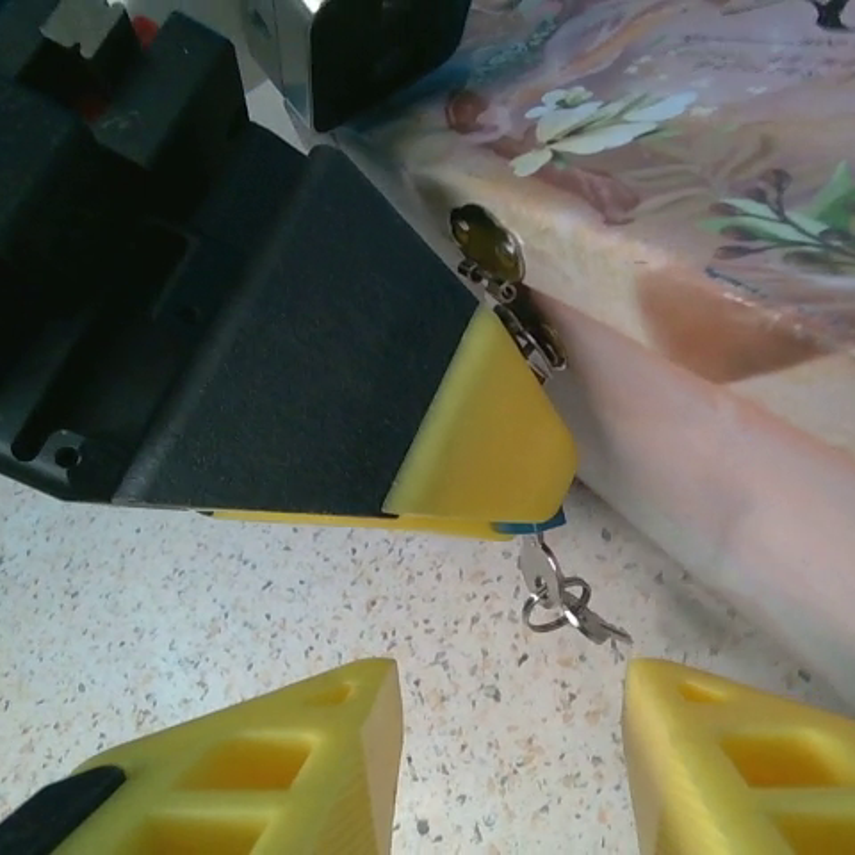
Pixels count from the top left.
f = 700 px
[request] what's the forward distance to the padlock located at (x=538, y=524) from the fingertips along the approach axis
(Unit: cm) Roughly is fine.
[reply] Approximately 4 centimeters.
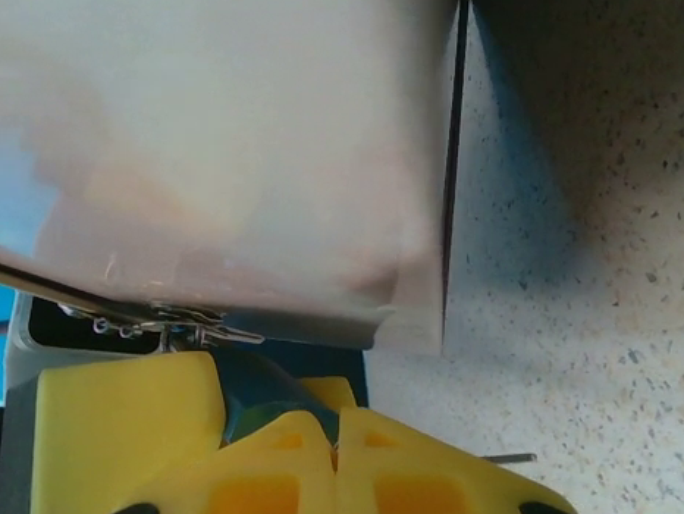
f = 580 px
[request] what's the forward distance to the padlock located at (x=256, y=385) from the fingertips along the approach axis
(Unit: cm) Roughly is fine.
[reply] Approximately 1 centimeter.
